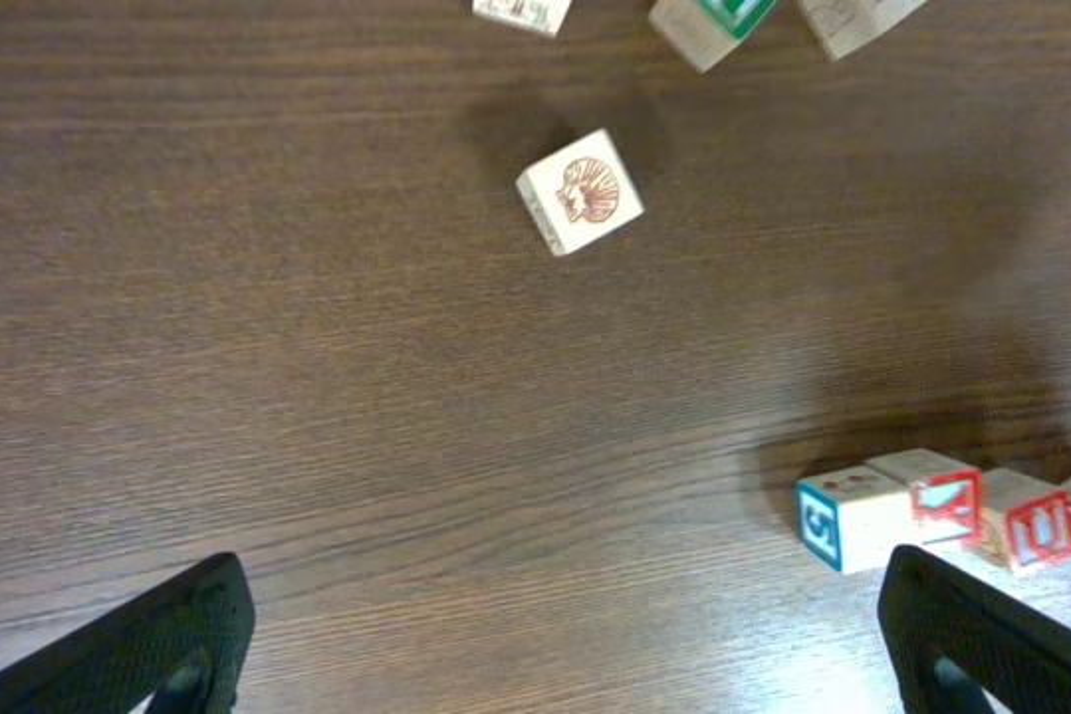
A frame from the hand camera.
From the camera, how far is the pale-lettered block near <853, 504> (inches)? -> 9.4 in.
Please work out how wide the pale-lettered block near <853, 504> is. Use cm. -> 4.4 cm.
